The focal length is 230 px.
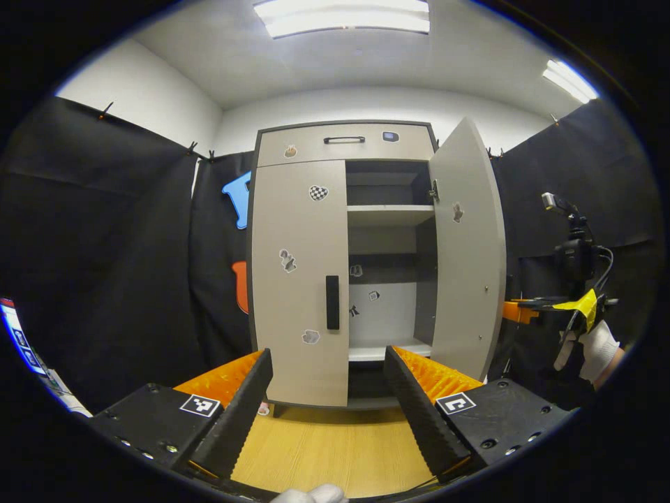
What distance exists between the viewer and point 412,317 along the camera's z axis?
0.775 metres

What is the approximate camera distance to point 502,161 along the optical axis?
91.6 centimetres

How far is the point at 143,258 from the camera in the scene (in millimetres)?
698

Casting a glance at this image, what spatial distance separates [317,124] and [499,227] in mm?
575

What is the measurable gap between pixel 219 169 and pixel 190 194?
227 millimetres

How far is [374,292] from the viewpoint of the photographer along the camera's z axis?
784mm

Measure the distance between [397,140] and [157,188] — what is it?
1.024m

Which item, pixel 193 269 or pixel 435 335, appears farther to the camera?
pixel 193 269

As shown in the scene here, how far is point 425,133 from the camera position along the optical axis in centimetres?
53.8

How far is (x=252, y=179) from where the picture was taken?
55.4cm

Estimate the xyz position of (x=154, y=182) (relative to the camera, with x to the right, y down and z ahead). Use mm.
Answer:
(-829, -365, 733)

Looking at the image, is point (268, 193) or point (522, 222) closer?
point (268, 193)

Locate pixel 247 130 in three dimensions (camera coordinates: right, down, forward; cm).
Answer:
(-71.4, -112.5, 148.4)

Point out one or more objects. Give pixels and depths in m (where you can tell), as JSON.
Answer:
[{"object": "shelves", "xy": [389, 213], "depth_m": 0.572}, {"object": "floor", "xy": [334, 454]}, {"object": "black handle", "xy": [333, 302], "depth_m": 0.499}, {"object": "stand", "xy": [576, 251]}, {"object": "grey shoe cabinet", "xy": [345, 143], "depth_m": 0.551}]

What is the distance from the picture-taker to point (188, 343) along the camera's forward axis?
87.5 cm

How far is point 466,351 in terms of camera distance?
0.329m

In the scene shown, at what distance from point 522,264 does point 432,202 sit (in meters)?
0.835

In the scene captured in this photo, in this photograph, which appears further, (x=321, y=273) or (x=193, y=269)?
(x=193, y=269)
